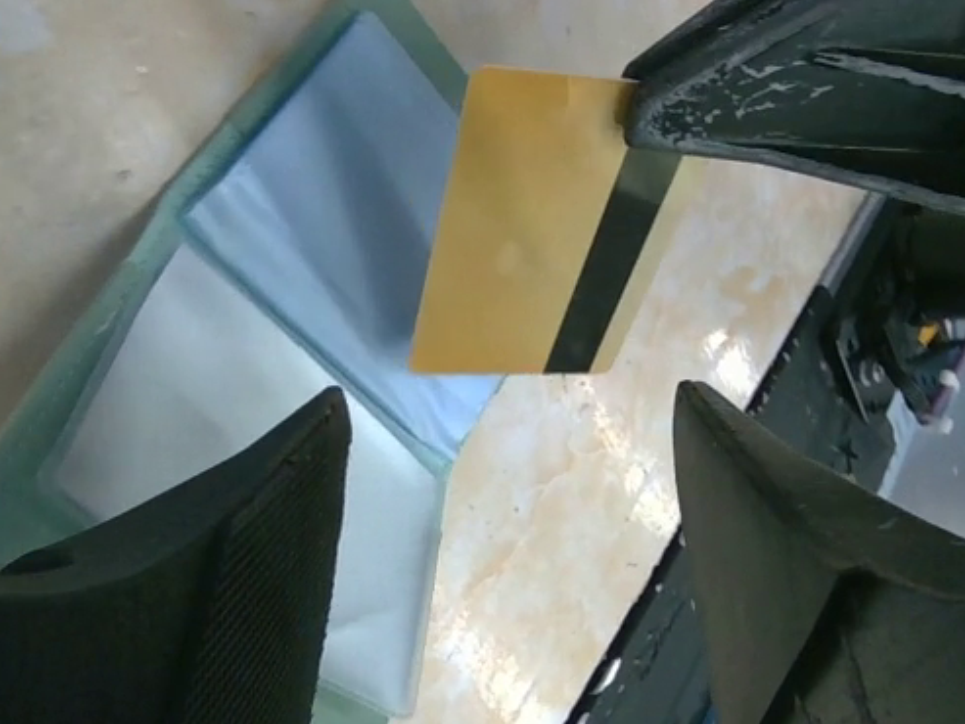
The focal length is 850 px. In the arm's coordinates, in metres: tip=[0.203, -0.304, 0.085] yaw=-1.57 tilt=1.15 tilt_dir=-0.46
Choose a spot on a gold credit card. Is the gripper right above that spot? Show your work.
Gold credit card: at (562, 200)
Spot straight below the gripper: (301, 392)
Offset right in the picture: about 0.016 m
Offset up in the picture: about 0.039 m
Picture right, in the arm's axes = (cos(yaw), sin(yaw)) = (cos(-1.57), sin(-1.57)) = (0.001, -1.000)
Picture up, in the arm's axes = (-sin(yaw), cos(yaw)) = (1.000, 0.001)
Move = offset right * picture right + offset up * picture up = 0.016 * (0.001, -1.000) + 0.039 * (1.000, 0.001) = (0.039, -0.016) m
Goal = tip + move = (0.203, -0.304) + (0.039, -0.016) = (0.242, -0.320) m
Distance to move = sqrt(0.039^2 + (-0.016)^2) = 0.042 m
Lined up (within 0.02 m)? 0.042 >= 0.02, so no
